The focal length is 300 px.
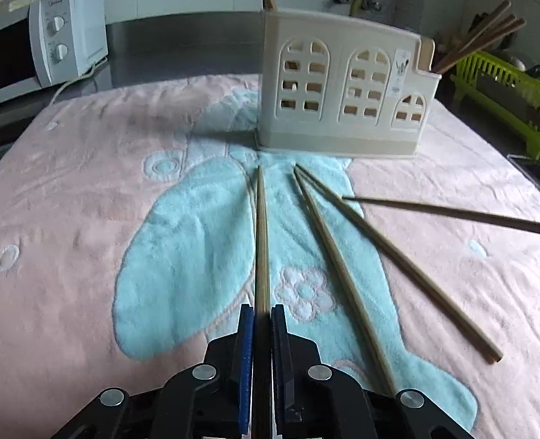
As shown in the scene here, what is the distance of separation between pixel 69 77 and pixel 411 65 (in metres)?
0.719

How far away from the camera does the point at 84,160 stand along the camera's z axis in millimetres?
274

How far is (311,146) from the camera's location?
300 mm

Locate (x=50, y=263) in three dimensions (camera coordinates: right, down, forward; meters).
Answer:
(-0.160, 0.030, 0.175)

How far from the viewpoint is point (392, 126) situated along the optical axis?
292mm

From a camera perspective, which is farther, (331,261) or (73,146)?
(73,146)

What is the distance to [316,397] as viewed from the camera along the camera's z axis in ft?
0.230

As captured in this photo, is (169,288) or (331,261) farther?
(331,261)

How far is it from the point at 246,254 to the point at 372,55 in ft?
0.688

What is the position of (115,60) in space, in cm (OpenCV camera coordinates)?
(-48.7, -51.7, 76.7)

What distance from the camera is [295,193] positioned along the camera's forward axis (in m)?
0.253

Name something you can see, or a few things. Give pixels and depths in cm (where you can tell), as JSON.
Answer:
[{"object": "holder", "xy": [346, 94], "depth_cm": 26.2}, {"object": "pale chopstick", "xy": [261, 235]}, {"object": "green dish rack", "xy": [524, 104]}]

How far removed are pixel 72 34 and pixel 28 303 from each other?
65.8cm

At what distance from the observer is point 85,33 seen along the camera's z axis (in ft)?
1.791

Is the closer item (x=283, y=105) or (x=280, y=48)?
(x=280, y=48)

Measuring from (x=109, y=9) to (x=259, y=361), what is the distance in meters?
1.109

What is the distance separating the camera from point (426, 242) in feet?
0.732

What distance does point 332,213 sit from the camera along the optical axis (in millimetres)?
236
